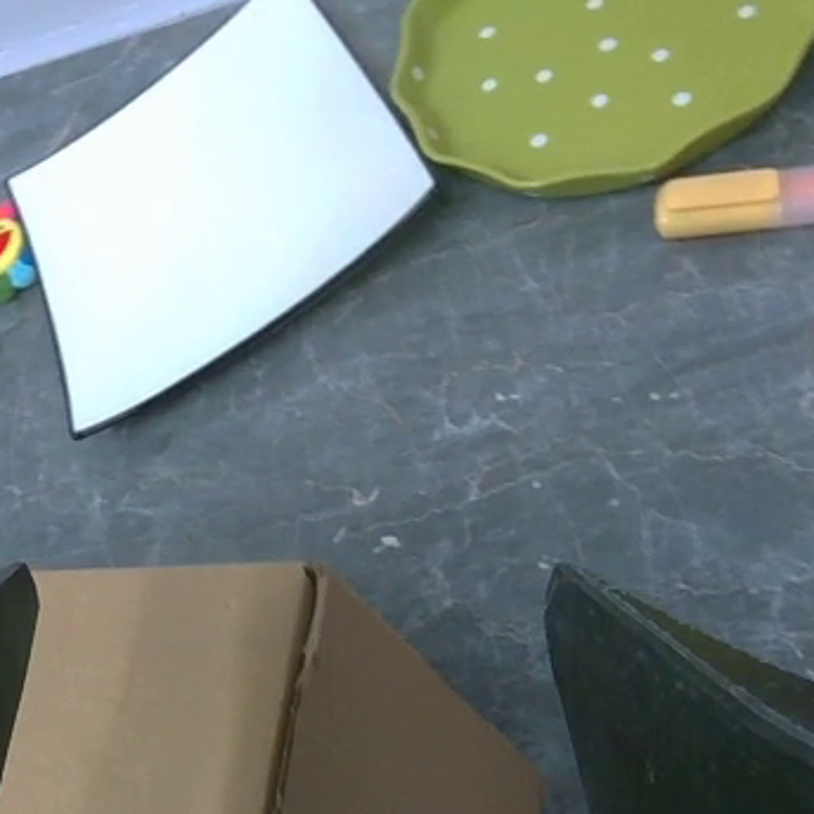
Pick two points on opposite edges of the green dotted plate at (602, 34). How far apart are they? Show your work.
Real size: about 18.2 cm
Edges: (403, 40), (812, 40)
Size in the image = 812 - 403 = 409 px
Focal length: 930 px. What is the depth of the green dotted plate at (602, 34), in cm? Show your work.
Distance from the camera = focal length * real size / size in the image = 930 * 18.2 / 409 = 41.4 cm
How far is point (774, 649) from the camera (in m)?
0.30
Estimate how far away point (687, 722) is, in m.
0.10
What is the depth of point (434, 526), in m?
0.37
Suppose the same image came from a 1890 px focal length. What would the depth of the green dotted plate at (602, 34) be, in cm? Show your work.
Distance from the camera = focal length * real size / size in the image = 1890 * 18.2 / 409 = 84.1 cm
